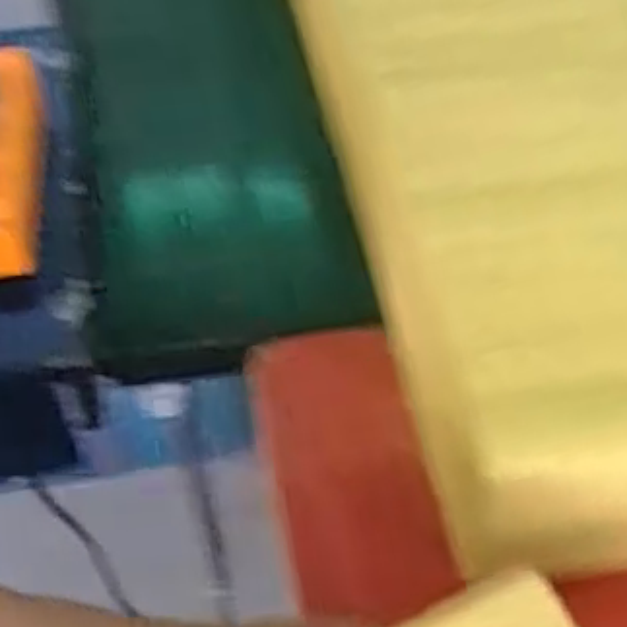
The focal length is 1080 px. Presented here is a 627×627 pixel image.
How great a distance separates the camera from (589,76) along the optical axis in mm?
568

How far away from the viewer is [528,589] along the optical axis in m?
0.38

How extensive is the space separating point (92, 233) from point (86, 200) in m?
0.02

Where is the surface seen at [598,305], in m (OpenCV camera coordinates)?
(0.126, -0.003, 0.484)

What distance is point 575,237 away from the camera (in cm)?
50.3

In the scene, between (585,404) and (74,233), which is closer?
(585,404)

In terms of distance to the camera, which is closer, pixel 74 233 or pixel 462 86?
pixel 462 86

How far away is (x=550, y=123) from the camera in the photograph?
54.3 centimetres

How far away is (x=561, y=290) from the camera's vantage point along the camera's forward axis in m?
0.48

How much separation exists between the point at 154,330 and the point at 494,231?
22.1 centimetres

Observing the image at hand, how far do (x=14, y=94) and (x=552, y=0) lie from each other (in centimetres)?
30.0

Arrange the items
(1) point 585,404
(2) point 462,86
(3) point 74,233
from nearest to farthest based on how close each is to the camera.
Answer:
(1) point 585,404, (2) point 462,86, (3) point 74,233

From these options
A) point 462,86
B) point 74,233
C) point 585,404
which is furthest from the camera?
point 74,233

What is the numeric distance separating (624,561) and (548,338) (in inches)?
4.79

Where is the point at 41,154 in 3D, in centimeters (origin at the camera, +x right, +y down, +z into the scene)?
(-15.5, -9.1, 61.2)

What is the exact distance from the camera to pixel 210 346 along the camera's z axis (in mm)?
615

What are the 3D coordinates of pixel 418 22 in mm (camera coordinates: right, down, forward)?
(57, -160, 598)

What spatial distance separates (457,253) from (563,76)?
0.470ft

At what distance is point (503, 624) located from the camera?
0.37m

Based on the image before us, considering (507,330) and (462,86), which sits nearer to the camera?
(507,330)

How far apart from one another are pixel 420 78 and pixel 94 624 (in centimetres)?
32.6

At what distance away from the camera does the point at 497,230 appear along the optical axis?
0.49 meters

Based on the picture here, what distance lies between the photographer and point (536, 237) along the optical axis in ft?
1.63
